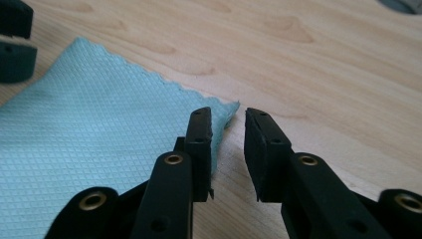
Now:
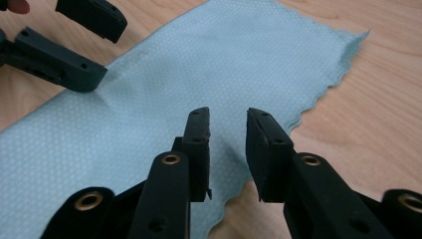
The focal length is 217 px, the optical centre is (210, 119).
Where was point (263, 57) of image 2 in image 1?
[114, 160]
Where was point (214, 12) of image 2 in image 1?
[55, 90]
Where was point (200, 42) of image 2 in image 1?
[30, 150]
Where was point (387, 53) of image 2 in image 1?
hidden
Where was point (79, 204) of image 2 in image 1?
on the gripper
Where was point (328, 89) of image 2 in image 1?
hidden
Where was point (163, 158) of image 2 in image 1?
on the gripper
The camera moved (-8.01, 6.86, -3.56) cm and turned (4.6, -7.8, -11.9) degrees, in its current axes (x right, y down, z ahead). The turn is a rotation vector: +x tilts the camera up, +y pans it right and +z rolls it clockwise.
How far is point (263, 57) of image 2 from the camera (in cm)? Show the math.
Same point in image 1: (114, 160)
Lens distortion: small
Without the rotation = (114, 160) rotated by (-4.6, 7.8, 11.9) degrees = (138, 159)
Disparity in x = 138 - 263 = -125 px
Pixels from centre = 138 - 210 = -72 px
Depth = (focal length * move right - pixels from centre * move ahead) / disparity = (217 * (-8.01) - (-72) * (-3.56)) / (-125) = (-1738.17 - 256.32) / (-125) = -1994.49 / (-125) = 16.0 cm
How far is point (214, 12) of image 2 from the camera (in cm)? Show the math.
Same point in image 1: (55, 90)
Lens distortion: small
Without the rotation = (55, 90) rotated by (-4.6, 7.8, 11.9) degrees = (104, 83)
Disparity in x = 104 - 214 = -110 px
Pixels from centre = 104 - 210 = -106 px
Depth = (focal length * move right - pixels from centre * move ahead) / disparity = (217 * (-8.01) - (-106) * (-3.56)) / (-110) = (-1738.17 - 377.36) / (-110) = -2115.53 / (-110) = 19.2 cm
